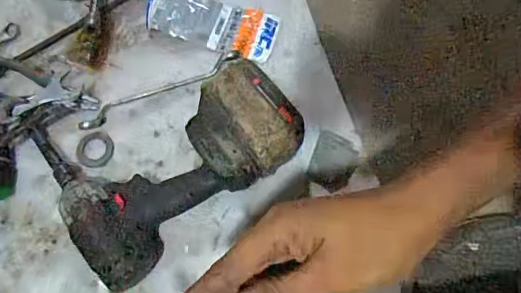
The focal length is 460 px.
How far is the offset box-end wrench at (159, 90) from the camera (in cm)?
56.4
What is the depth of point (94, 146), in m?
0.56
